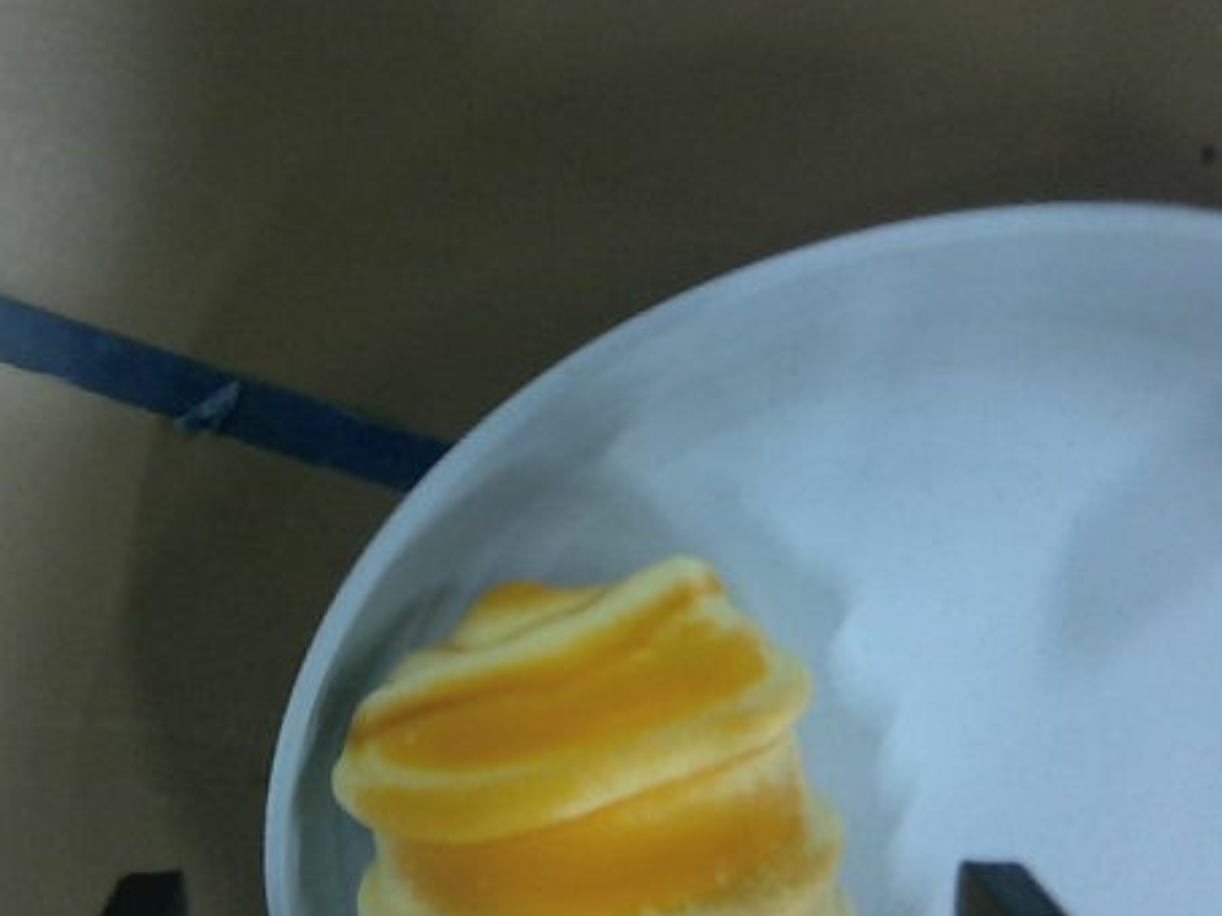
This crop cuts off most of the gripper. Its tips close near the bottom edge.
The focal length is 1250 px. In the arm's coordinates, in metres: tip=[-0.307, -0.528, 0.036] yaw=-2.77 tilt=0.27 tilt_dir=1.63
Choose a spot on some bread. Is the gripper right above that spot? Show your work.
Bread: pixel (602, 849)
Spot straight below the gripper: (559, 896)
Gap right in the image ≈ 0.005 m
Gap up in the image ≈ 0.009 m
Image right, in the arm's axes = (cos(yaw), sin(yaw)) = (cos(-2.77), sin(-2.77)) = (-0.932, -0.363)
Image up, in the arm's axes = (-sin(yaw), cos(yaw)) = (0.363, -0.932)
Move = gap right × image right + gap up × image up = 0.005 × (-0.932, -0.363) + 0.009 × (0.363, -0.932) = (-0.001, -0.010) m
Goal = tip + move = (-0.307, -0.528) + (-0.001, -0.010) = (-0.308, -0.538) m
Distance to move = √((-0.001)² + (-0.010)²) = 0.010 m
Lined up (within 0.02 m)? 0.010 < 0.02, so yes
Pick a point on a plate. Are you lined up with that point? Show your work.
Plate: pixel (1049, 521)
Spot straight below the gripper: (559, 896)
Gap right in the image ≈ 0.068 m
Gap up in the image ≈ 0.037 m
Image right, in the arm's axes = (cos(yaw), sin(yaw)) = (cos(-2.77), sin(-2.77)) = (-0.932, -0.363)
Image up, in the arm's axes = (-sin(yaw), cos(yaw)) = (0.363, -0.932)
Move = gap right × image right + gap up × image up = 0.068 × (-0.932, -0.363) + 0.037 × (0.363, -0.932) = (-0.050, -0.059) m
Goal = tip + move = (-0.307, -0.528) + (-0.050, -0.059) = (-0.357, -0.587) m
Distance to move = √((-0.050)² + (-0.059)²) = 0.077 m
Lined up (within 0.02 m)? 0.077 ≥ 0.02, so no
